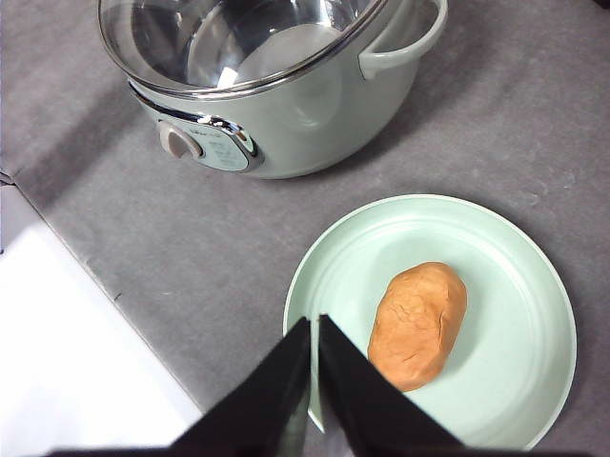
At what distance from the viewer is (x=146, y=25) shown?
0.365 metres

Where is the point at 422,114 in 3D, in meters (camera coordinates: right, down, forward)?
(0.099, -0.102, 0.391)

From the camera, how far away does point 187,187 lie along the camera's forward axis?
16.88 inches

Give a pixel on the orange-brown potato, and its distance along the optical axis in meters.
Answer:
[416,323], 0.276 meters

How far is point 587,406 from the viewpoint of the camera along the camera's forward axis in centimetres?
28.6

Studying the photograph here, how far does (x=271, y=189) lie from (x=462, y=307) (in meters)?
0.201

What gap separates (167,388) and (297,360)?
1.012 ft

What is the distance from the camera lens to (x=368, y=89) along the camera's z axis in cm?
30.9

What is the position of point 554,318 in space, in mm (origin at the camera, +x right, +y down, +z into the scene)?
(164, 62, 294)

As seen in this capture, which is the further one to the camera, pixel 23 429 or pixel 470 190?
pixel 23 429

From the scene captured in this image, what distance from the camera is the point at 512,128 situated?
36.6 centimetres

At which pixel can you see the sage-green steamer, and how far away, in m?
(286,104), 0.288 m

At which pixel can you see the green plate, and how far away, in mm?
(515, 256), 316 mm

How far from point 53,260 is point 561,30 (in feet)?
1.737

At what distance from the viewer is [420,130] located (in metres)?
0.386

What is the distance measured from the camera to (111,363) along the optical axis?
0.382 metres

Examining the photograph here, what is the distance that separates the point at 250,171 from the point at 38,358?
0.266 m

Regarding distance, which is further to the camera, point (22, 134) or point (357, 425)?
point (22, 134)

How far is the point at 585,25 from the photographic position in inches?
15.02

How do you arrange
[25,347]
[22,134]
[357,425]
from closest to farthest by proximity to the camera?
[357,425], [25,347], [22,134]
